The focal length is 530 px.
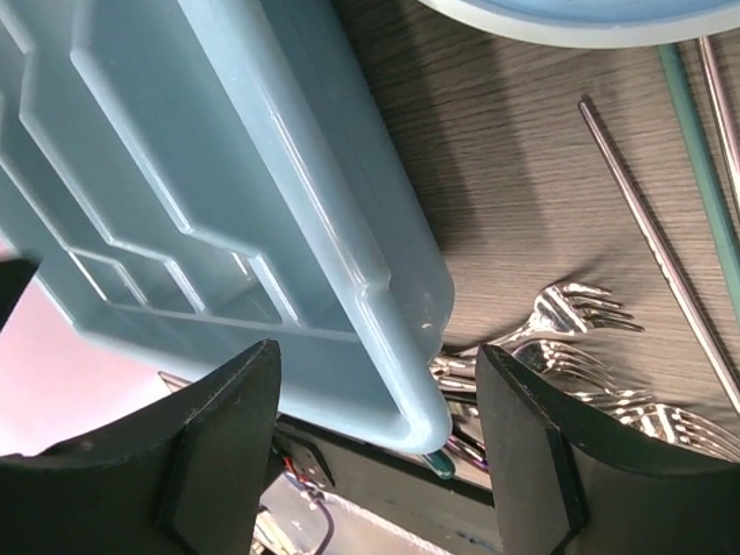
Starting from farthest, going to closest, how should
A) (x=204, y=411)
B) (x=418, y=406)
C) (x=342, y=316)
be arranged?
(x=342, y=316) → (x=418, y=406) → (x=204, y=411)

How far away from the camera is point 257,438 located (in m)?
0.12

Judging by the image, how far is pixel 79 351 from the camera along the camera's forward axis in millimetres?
794

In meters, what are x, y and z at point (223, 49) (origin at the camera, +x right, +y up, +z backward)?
(-0.038, 0.060, -0.141)

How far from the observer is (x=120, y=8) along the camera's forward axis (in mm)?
241

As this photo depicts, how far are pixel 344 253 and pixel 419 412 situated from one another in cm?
6.6

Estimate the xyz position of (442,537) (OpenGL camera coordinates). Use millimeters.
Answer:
(68, -242, -488)

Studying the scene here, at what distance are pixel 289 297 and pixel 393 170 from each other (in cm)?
10.7

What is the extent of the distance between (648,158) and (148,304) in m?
0.43

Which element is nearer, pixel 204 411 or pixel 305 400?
pixel 204 411

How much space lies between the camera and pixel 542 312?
9.74 inches

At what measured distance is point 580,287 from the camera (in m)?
0.23

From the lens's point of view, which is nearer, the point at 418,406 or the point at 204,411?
the point at 204,411

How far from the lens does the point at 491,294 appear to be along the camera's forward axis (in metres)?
0.27

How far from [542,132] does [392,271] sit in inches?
3.03

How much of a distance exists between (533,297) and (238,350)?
0.607ft

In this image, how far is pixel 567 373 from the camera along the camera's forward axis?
261 millimetres

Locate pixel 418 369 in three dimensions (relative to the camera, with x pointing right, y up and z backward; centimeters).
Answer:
(1.7, -3.2, -18.4)

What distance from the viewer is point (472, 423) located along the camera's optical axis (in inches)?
13.56

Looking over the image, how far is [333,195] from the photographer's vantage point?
6.22 inches

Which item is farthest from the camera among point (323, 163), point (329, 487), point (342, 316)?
point (329, 487)

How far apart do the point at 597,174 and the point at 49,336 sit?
79.5 cm

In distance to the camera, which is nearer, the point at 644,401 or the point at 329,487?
the point at 644,401
